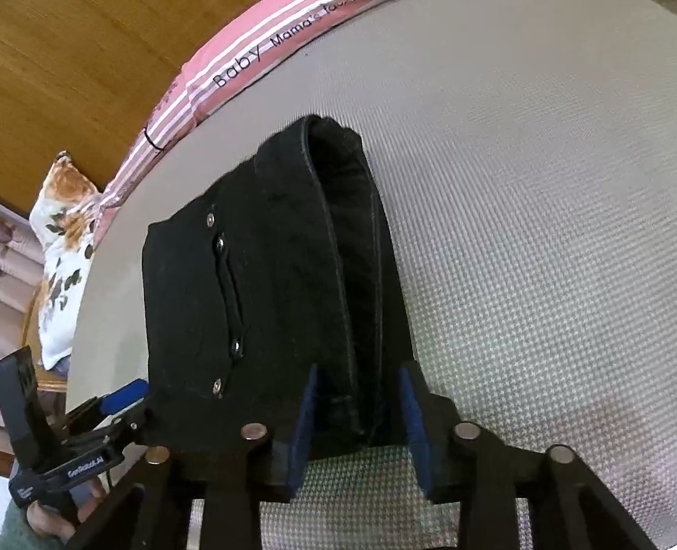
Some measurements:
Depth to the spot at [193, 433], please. 17.0 centimeters
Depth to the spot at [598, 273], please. 11.1 centimeters
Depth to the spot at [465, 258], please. 15.3 centimeters
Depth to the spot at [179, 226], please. 23.9 centimeters
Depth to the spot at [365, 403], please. 12.4 centimeters
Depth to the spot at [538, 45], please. 17.6 centimeters
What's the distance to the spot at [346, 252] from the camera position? 14.8 centimeters
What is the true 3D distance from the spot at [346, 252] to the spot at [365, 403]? 6.8 centimeters
